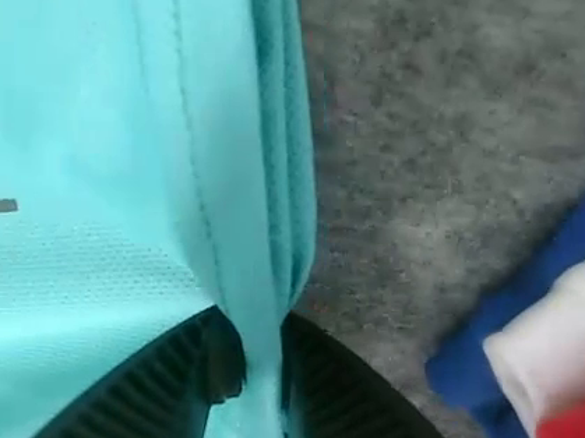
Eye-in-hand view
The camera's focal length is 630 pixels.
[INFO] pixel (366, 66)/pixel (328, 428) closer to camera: Pixel (328, 428).
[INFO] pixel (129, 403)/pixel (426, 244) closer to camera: Pixel (129, 403).
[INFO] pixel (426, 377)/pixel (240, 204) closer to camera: Pixel (240, 204).
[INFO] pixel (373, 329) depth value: 0.158m.
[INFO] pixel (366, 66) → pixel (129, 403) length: 0.077m.
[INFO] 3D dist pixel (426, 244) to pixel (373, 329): 0.028m.
